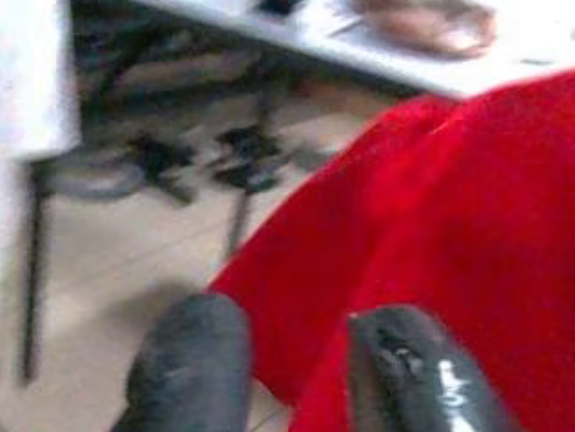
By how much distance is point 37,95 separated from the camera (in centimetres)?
79.7

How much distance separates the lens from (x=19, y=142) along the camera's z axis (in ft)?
2.655

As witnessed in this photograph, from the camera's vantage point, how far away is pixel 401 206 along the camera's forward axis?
0.819 ft

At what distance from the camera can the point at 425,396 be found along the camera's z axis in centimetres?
7.0

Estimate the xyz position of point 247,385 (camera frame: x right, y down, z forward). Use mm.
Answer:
(-4, 19, 80)

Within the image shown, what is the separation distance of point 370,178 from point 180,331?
185 millimetres

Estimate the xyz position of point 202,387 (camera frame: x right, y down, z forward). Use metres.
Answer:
(-0.009, 0.018, 0.074)

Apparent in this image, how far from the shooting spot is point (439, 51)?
2.538 ft

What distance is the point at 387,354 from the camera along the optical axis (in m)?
0.079

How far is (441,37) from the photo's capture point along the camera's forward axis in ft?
2.507

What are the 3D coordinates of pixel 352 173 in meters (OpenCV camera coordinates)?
(0.023, -0.015, 0.269)

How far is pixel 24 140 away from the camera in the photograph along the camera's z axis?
0.807 meters

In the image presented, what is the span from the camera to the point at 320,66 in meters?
0.713
